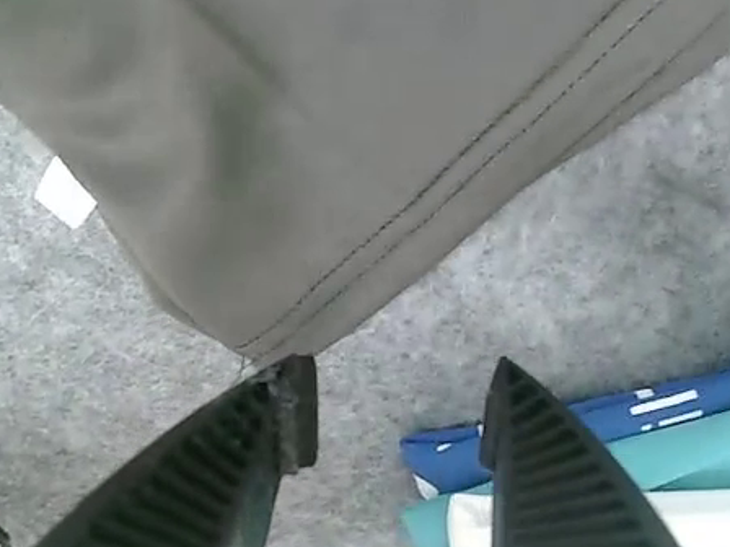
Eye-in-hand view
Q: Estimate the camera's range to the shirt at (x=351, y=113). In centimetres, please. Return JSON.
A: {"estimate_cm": 19.3}
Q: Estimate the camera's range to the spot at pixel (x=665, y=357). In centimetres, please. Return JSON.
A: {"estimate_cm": 22.6}
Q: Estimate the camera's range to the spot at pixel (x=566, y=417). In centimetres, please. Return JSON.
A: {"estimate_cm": 11.3}
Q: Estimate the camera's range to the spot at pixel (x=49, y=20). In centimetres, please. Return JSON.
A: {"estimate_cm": 18.4}
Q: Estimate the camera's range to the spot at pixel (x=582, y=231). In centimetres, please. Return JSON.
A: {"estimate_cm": 20.7}
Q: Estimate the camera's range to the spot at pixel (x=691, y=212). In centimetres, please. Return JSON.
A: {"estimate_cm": 20.4}
